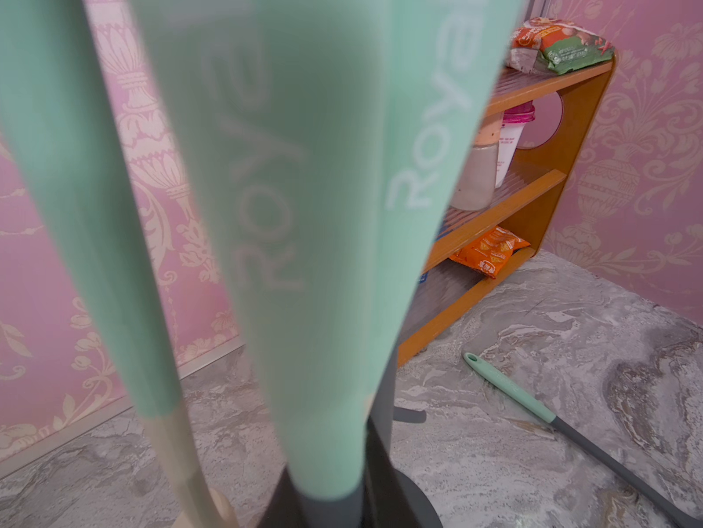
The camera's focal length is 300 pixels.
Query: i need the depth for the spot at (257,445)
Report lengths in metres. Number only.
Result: 0.336
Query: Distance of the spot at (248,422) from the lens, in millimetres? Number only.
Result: 355
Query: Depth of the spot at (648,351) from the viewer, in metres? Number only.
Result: 0.418
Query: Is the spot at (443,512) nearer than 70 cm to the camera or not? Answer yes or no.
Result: Yes.
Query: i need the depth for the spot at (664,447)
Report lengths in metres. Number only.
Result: 0.332
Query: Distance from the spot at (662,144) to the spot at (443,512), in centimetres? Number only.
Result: 56.8
